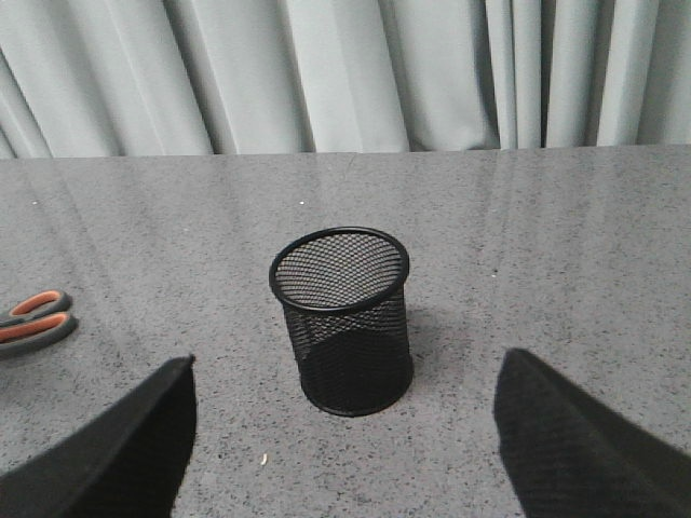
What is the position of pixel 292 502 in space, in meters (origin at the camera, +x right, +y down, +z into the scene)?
(-0.033, 0.145, 0.304)

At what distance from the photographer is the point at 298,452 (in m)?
0.331

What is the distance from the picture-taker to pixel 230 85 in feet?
2.270

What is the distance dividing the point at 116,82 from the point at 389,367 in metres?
0.615

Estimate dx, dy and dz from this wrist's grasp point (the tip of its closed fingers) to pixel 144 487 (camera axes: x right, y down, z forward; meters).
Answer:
(-0.034, 0.007, -0.032)

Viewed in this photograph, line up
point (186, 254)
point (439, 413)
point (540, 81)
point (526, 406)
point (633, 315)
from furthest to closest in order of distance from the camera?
point (540, 81) → point (186, 254) → point (633, 315) → point (439, 413) → point (526, 406)

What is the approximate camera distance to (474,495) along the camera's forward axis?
29.4 centimetres

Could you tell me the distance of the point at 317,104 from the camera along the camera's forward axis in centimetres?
68.9

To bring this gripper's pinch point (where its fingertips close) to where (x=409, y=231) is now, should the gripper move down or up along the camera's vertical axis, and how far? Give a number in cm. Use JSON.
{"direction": "up", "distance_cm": 4.8}

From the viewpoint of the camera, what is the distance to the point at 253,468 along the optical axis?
326 millimetres

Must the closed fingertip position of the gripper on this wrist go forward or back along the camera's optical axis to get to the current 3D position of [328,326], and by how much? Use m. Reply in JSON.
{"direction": "forward", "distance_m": 0.193}

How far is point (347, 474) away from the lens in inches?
12.38

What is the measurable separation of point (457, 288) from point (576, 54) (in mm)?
354

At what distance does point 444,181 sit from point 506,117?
133mm

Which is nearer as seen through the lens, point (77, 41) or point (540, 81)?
point (540, 81)

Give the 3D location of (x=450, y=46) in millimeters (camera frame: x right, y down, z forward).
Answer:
(122, -243, 644)

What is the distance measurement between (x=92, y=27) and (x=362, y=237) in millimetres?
564

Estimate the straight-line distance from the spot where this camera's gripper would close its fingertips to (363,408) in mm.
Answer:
243

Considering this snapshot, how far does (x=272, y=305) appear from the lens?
45.5 cm

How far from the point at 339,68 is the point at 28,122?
489mm

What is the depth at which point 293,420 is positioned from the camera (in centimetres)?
35.2

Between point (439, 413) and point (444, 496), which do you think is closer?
point (444, 496)

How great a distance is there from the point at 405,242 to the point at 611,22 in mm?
358

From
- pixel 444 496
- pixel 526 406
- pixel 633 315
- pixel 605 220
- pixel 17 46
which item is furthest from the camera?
pixel 17 46

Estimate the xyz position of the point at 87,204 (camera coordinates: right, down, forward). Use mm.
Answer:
(-327, -54, 666)

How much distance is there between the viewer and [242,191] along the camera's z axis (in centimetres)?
64.6

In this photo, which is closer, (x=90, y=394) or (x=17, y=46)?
(x=90, y=394)
